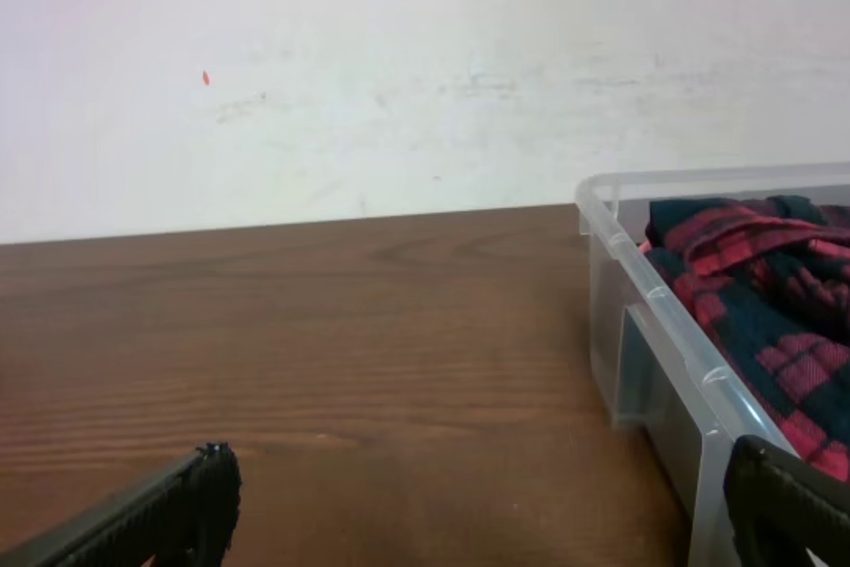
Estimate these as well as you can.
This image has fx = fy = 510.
Can you tell me the distance from the gripper's fingers to the plaid garment near column 798, row 315? Use inches. Format: JSON
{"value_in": 7.0}
